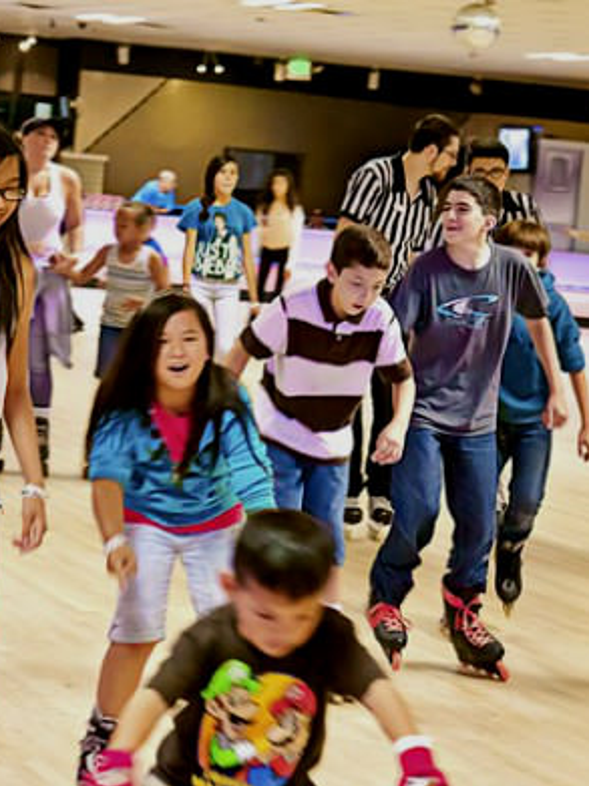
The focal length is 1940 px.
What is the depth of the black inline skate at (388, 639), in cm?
497.7
